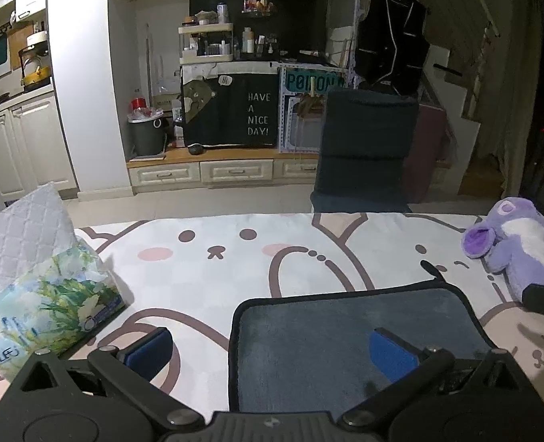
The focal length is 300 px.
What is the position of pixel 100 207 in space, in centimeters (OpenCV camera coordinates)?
(-119.1, -12.9, 184.6)

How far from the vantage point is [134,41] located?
5.528 ft

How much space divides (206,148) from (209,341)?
1.828m

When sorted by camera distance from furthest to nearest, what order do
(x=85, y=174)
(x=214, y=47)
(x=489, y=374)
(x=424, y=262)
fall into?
(x=85, y=174) → (x=214, y=47) → (x=424, y=262) → (x=489, y=374)

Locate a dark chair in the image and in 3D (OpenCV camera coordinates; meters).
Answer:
(364, 156), at (0.348, -0.251, 1.081)

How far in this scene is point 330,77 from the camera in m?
1.706

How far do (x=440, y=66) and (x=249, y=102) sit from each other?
131.7 cm

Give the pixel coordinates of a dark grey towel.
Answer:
(335, 328)

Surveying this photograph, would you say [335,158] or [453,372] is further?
[335,158]

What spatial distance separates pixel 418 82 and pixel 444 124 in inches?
12.74

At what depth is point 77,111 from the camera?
1.550 m

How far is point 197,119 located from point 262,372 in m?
1.851

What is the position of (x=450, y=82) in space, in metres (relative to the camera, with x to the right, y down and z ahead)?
(1.246, -1.026, 1.681)

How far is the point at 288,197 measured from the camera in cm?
195.7

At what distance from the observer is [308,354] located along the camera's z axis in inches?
10.27

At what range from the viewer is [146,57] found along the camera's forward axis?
180.3 cm

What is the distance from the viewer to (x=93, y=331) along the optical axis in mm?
274

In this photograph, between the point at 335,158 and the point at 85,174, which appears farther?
the point at 85,174

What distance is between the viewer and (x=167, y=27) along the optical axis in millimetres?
1723

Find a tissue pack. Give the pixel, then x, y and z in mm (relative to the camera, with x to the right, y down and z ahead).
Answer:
(43, 305), at (-216, 71, 214)
